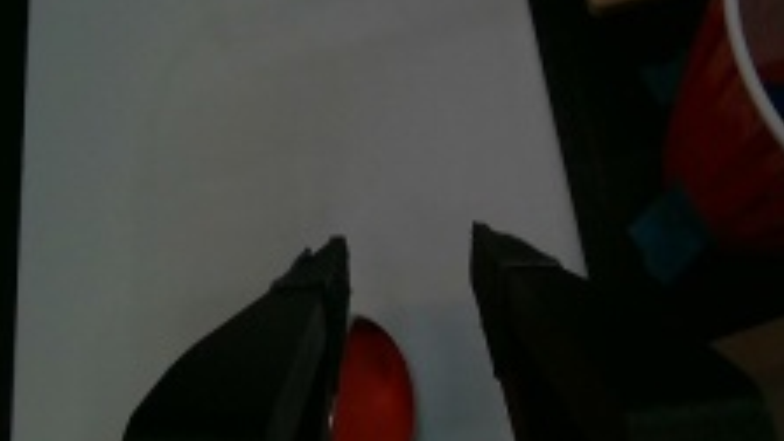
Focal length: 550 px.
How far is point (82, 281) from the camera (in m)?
0.25
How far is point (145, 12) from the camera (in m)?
0.29
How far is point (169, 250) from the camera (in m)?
0.25
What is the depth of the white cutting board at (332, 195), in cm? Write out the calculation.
True span ≈ 25.9 cm
Endpoints: (26, 183), (568, 205)
Span in pixels = √((568 - 26)² + (205 - 183)²) = 542 px
Depth = focal length · true span / span in pixels = 550 · 25.9 / 542 = 26.3 cm
